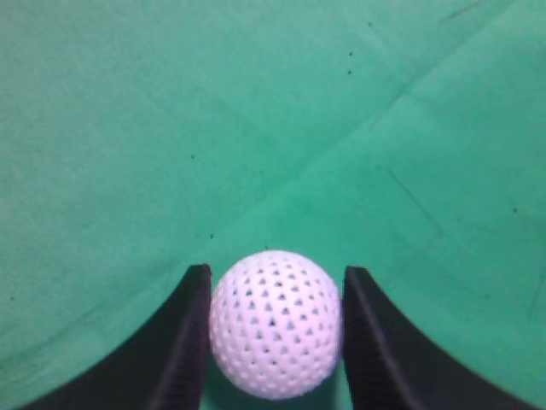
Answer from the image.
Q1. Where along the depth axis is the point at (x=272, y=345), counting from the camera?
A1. ~0.104m

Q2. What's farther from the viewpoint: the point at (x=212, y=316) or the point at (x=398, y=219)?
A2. the point at (x=398, y=219)

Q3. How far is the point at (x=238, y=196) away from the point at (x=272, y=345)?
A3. ~0.058m

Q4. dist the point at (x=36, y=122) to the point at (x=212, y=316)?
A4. ~0.095m

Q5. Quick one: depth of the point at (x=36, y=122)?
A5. ~0.146m

